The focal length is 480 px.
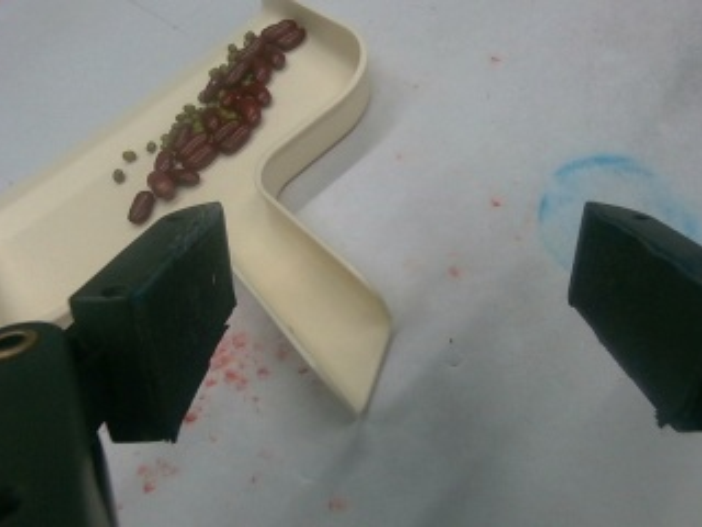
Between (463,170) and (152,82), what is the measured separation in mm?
166

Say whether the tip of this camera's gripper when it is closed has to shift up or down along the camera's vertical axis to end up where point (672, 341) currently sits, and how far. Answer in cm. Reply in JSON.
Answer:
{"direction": "down", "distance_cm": 1.7}

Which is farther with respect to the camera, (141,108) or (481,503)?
(141,108)

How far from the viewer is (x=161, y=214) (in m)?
0.19

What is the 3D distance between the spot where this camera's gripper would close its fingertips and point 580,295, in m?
0.04

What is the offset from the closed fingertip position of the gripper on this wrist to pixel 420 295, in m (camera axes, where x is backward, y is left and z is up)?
(-0.042, -0.011, -0.015)

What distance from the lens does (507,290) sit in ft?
0.47

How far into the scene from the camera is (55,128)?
9.45 inches

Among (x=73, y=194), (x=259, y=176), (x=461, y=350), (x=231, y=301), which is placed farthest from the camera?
(x=73, y=194)

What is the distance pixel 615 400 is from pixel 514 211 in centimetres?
6.5

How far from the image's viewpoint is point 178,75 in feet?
0.78

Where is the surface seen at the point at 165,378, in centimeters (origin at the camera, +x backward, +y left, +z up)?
(-7.9, 3.0, -1.9)

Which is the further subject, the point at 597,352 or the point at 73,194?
the point at 73,194

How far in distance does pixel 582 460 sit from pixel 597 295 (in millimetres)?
48

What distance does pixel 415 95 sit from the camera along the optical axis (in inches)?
7.59

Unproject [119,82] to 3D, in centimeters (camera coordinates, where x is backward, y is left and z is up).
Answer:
(-24.7, 11.7, 9.2)

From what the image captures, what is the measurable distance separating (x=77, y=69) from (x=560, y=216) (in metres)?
0.26

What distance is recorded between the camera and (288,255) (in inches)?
6.64

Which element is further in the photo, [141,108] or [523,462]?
[141,108]

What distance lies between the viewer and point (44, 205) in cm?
21.3

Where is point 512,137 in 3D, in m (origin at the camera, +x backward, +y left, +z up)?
(-0.171, -0.059, 0.046)

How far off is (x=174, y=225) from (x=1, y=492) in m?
0.06

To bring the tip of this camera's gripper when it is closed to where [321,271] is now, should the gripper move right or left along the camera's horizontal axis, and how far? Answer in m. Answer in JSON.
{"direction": "left", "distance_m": 0.021}

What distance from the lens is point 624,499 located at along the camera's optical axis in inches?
4.32

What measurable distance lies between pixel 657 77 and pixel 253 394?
0.18 metres

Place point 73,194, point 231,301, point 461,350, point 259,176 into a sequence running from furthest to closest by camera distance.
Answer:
point 73,194 → point 259,176 → point 461,350 → point 231,301

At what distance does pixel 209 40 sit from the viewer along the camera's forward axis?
24.7cm
